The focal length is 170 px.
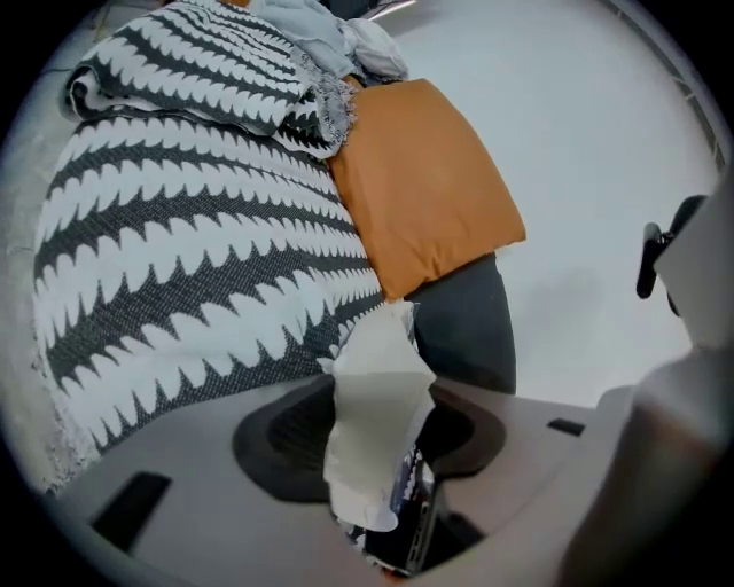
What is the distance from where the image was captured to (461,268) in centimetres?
39.7

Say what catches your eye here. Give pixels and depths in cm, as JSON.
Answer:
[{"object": "orange cushion", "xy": [419, 185], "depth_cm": 26.5}]

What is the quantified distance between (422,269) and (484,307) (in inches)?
9.11

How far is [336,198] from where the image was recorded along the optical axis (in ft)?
0.911

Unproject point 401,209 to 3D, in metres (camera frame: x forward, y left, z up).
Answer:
(0.276, -0.057, 0.141)

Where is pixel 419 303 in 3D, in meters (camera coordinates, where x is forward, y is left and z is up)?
(0.440, -0.132, -0.031)

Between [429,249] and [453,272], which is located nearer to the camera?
[429,249]

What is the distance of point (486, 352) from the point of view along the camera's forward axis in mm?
399

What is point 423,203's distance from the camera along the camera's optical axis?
10.57 inches

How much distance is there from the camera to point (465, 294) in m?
0.403

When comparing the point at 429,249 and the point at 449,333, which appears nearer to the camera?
the point at 429,249

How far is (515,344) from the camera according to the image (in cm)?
40.6

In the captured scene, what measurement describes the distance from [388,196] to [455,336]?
0.377 metres

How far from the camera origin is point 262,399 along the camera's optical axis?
5.9 cm

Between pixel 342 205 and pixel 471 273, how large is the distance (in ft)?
1.108

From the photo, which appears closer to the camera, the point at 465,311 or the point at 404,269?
the point at 404,269

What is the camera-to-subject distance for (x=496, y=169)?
0.254m

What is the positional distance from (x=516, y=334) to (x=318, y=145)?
0.661m
